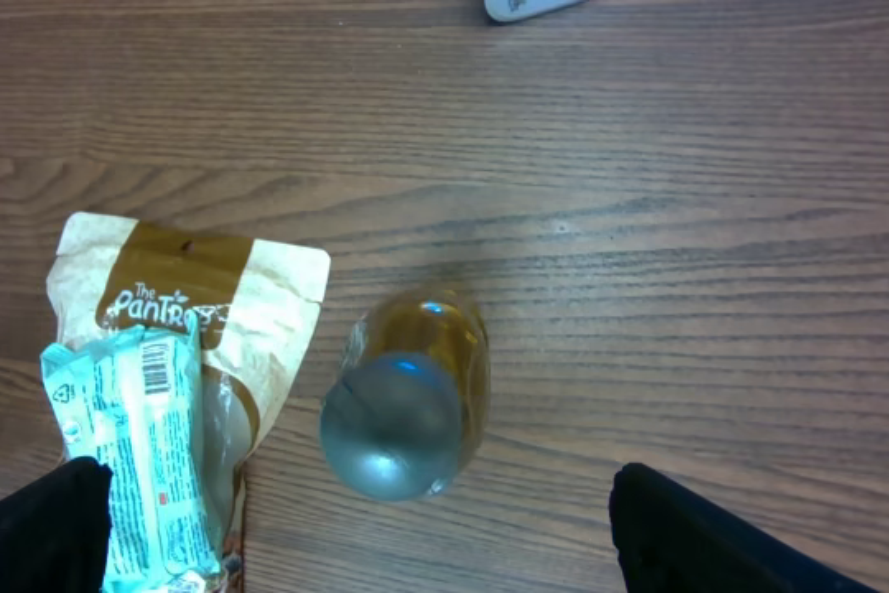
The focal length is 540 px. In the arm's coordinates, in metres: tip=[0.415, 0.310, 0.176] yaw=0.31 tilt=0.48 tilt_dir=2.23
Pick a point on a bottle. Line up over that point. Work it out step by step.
Bottle: at (405, 402)
Going straight down, the gripper lands at: (386, 464)
Error right in the image: about 0.003 m
Error up in the image: about 0.013 m
Image right, in the arm's axes = (cos(yaw), sin(yaw)) = (cos(0.31), sin(0.31)) = (0.952, 0.305)
Image up, in the arm's axes = (-sin(yaw), cos(yaw)) = (-0.305, 0.952)
Move = error right * image right + error up * image up = 0.003 * (0.952, 0.305) + 0.013 * (-0.305, 0.952) = (-0.001, 0.013) m
Target = tip + move = (0.415, 0.310) + (-0.001, 0.013) = (0.414, 0.323) m
Length of the move = sqrt((-0.001)^2 + 0.013^2) = 0.013 m
Lined up before the move (within 0.02 m)? 0.013 < 0.02, so yes
